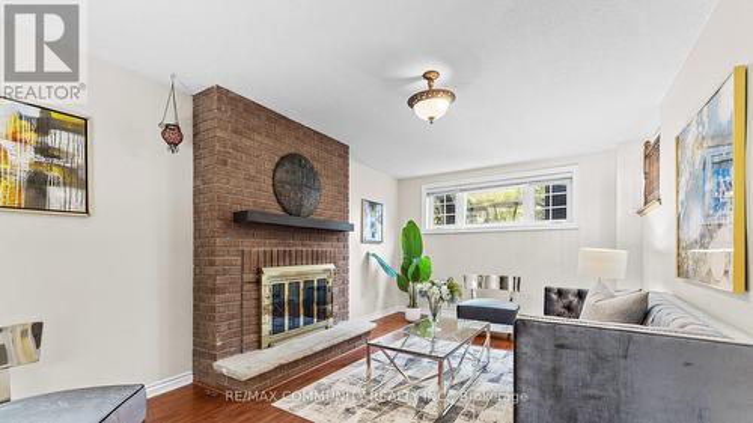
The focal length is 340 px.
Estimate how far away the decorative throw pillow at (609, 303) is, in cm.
194.8
